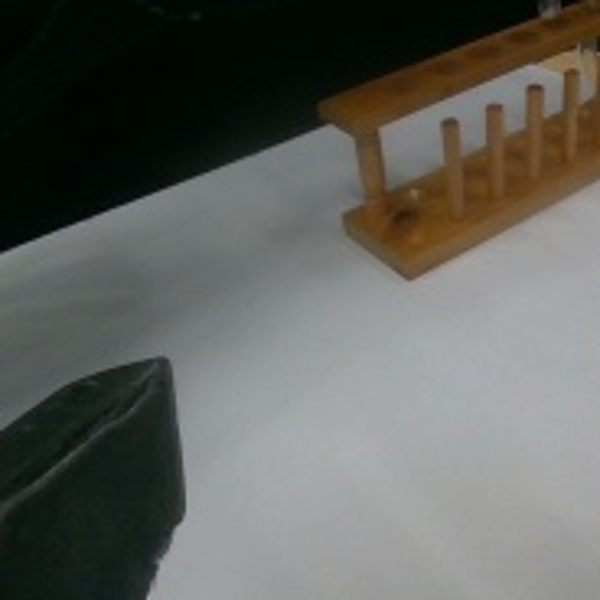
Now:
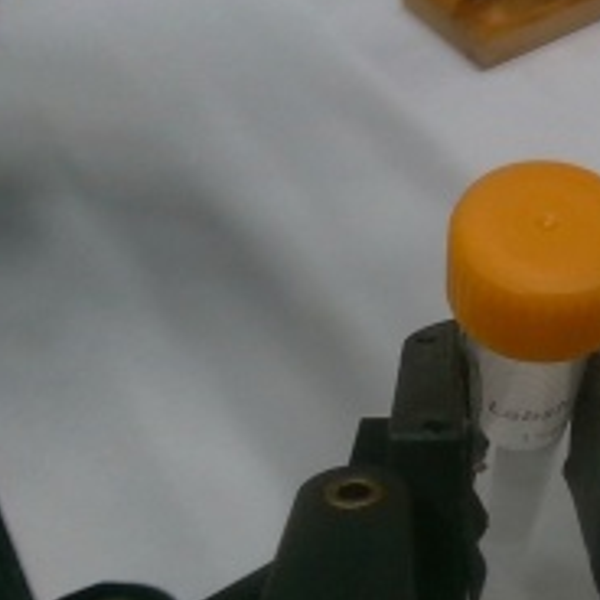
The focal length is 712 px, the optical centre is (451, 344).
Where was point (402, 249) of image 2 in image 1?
[339, 435]
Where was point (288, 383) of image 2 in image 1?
[238, 559]
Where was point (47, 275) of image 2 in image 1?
hidden
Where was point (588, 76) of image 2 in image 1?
[497, 275]
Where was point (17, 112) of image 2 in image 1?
[27, 350]
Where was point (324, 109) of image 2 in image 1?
[278, 324]
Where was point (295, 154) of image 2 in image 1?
[252, 364]
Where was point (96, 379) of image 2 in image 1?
hidden
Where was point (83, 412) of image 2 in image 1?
out of view
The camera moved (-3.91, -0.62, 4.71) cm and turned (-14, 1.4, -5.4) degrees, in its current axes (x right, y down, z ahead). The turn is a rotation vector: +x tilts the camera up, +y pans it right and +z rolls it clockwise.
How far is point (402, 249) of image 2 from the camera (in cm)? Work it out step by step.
Same point in image 1: (339, 435)
Lens distortion: small
With the camera's turn undone = (339, 435) rotated by (14, -1.4, 5.4) degrees = (321, 249)
Shift in x = 321 - 402 = -81 px
Pixels from centre = 321 - 451 = -130 px
Depth = (focal length · move right - pixels from centre · move ahead) / shift = (712 · (-3.91) - (-130) · 4.71) / (-81) = (-2783.92 - (-612.3)) / (-81) = -2171.62 / (-81) = 26.8 cm
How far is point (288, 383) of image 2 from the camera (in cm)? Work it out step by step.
Same point in image 1: (238, 559)
Lens distortion: small
With the camera's turn undone = (238, 559) rotated by (14, -1.4, 5.4) degrees = (217, 359)
Shift in x = 217 - 288 = -71 px
Pixels from centre = 217 - 451 = -234 px
Depth = (focal length · move right - pixels from centre · move ahead) / shift = (712 · (-3.91) - (-234) · 4.71) / (-71) = (-2783.92 - (-1102.14)) / (-71) = -1681.78 / (-71) = 23.7 cm
